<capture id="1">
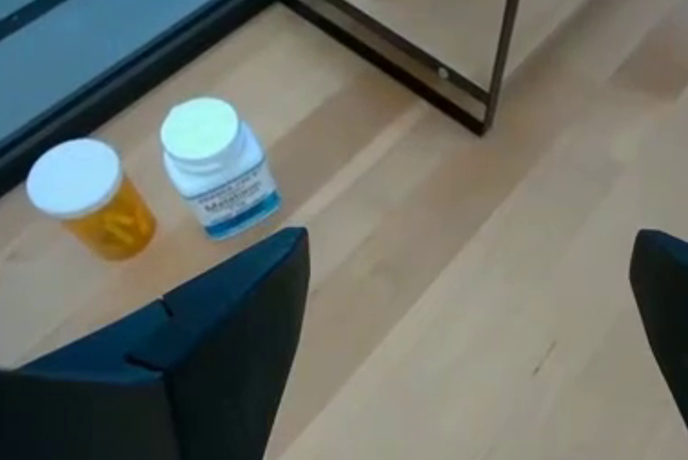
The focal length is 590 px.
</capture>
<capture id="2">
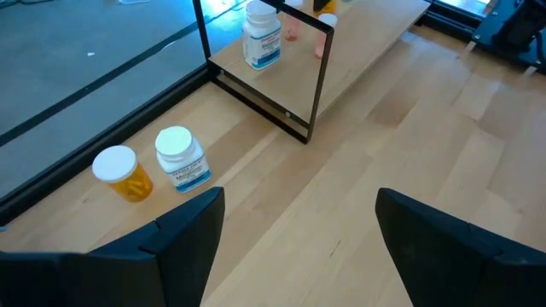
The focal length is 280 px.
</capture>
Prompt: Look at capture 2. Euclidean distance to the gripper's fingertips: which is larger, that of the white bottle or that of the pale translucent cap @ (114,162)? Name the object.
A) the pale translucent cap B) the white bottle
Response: A)

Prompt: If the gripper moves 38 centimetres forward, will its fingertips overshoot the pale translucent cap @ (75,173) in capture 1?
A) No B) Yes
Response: B)

